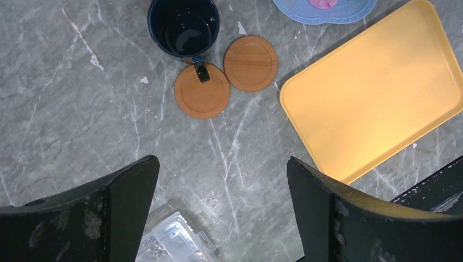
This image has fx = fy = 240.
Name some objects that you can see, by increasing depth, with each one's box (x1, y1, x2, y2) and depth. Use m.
- dark blue mug: [147, 0, 219, 82]; 0.372 m
- round wooden coaster: [224, 36, 278, 92]; 0.387 m
- round wooden coaster: [175, 63, 230, 118]; 0.387 m
- clear plastic container: [135, 212, 216, 262]; 0.389 m
- yellow tray: [280, 0, 463, 184]; 0.419 m

